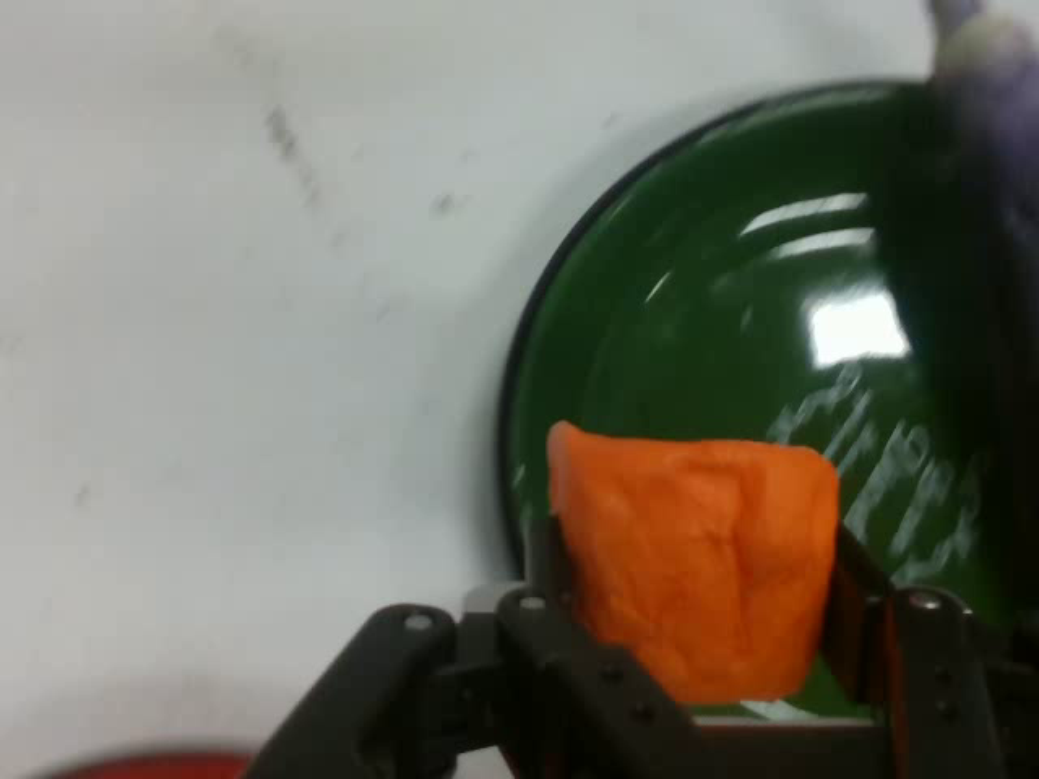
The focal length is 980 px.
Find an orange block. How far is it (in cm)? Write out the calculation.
Position in the image: (698, 560)
Opposite edges: (569, 557), (828, 583)
Size in pixels = sqrt((828 - 569)^2 + (583 - 557)^2) = 260 px
Real size: about 4.1 cm
Distance from the camera = focal length * real size / size in pixels = 980 * 4.1 / 260 = 15.5 cm
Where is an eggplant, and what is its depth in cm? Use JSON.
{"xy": [1012, 138], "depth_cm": 26.0}
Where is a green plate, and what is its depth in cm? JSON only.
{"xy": [682, 310], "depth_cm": 30.4}
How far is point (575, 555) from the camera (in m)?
0.164
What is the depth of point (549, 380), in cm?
28.5
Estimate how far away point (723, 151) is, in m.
0.292
